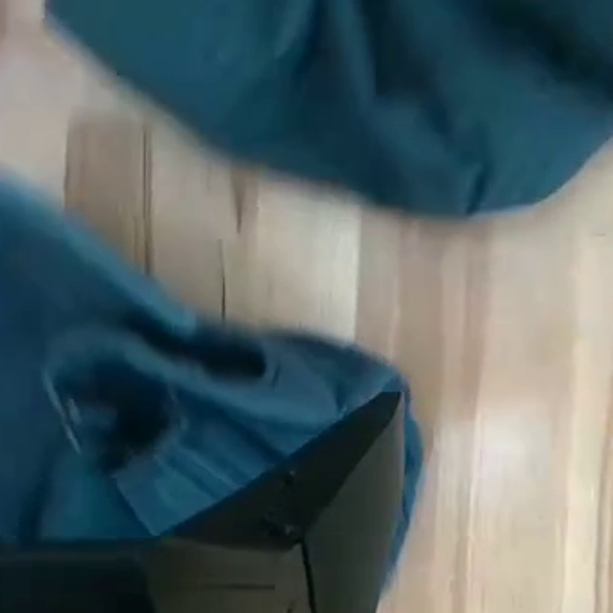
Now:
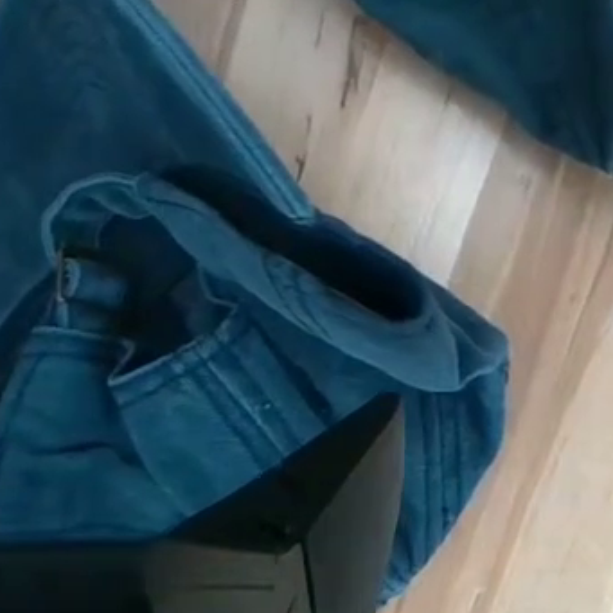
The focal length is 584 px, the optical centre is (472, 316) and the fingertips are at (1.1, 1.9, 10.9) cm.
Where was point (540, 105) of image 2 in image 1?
[369, 185]
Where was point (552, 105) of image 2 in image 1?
[379, 182]
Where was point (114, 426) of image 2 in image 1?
[129, 517]
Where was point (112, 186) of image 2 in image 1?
[82, 340]
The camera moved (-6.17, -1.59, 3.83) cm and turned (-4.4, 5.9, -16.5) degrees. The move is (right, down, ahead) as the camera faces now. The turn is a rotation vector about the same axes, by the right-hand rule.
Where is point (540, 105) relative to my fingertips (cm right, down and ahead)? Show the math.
Same point in image 1: (369, 185)
Lens distortion: small
With the camera's turn undone = (369, 185) rotated by (4.4, -5.9, 16.5) degrees = (354, 100)
Disparity in x = 354 - 540 = -186 px
Pixels from centre = 354 - 472 = -118 px
Depth = (focal length × move right - pixels from centre × move ahead) / disparity = (584 × (-6.17) - (-118) × 3.83) / (-186) = (-3603.28 - (-451.94)) / (-186) = -3151.34 / (-186) = 16.9 cm
Right of the camera = (x - centre x) × depth / focal length = (540 - 472) × 16.9 / 584 = 2.0 cm
Down from the camera = (y - centre y) × depth / focal length = (105 - 316) × 16.9 / 584 = -6.1 cm
From the fingertips = (right, down, depth) - fingertips = (2.0, -6.1, 16.9) - (1.1, 1.9, 10.9) = (0.9, -8.0, 6.0) cm
Between the fingers? no
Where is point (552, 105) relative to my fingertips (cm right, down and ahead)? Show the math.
Same point in image 1: (379, 182)
Lens distortion: small
With the camera's turn undone = (379, 182) rotated by (4.4, -5.9, 16.5) degrees = (365, 101)
Disparity in x = 365 - 552 = -187 px
Pixels from centre = 365 - 472 = -107 px
Depth = (focal length × move right - pixels from centre × move ahead) / disparity = (584 × (-6.17) - (-107) × 3.83) / (-187) = (-3603.28 - (-409.81)) / (-187) = -3193.47 / (-187) = 17.1 cm
Right of the camera = (x - centre x) × depth / focal length = (552 - 472) × 17.1 / 584 = 2.3 cm
Down from the camera = (y - centre y) × depth / focal length = (105 - 316) × 17.1 / 584 = -6.2 cm
From the fingertips = (right, down, depth) - fingertips = (2.3, -6.2, 17.1) - (1.1, 1.9, 10.9) = (1.2, -8.1, 6.2) cm
Between the fingers? no
